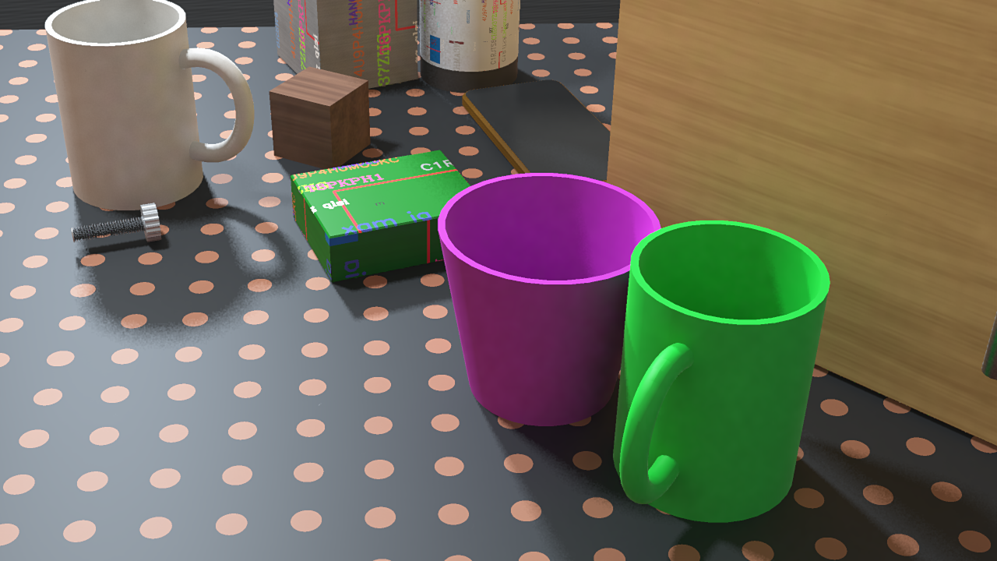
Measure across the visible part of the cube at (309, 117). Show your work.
Actual size ≈ 5.6 cm
Edges: (271, 119), (368, 116)
Size in the image = √((368 - 271)² + (119 - 116)²) = 97 px
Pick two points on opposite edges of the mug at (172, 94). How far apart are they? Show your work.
Actual size ≈ 9.9 cm
Edges: (60, 114), (246, 82)
Size in the image = √((246 - 60)² + (114 - 82)²) = 189 px
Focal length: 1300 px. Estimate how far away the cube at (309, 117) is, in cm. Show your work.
Depth = focal length × actual size / size in the image = 1300 × 5.6 / 97 = 75.1 cm
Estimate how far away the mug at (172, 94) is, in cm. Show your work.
Depth = focal length × actual size / size in the image = 1300 × 9.9 / 189 = 68.1 cm
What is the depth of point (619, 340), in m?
0.53
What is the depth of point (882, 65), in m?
0.50
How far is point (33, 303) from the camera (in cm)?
61.6
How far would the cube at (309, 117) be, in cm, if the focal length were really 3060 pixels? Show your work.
Depth = focal length × actual size / size in the image = 3060 × 5.6 / 97 = 176.7 cm
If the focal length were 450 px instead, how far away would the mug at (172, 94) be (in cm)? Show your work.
Depth = focal length × actual size / size in the image = 450 × 9.9 / 189 = 23.6 cm
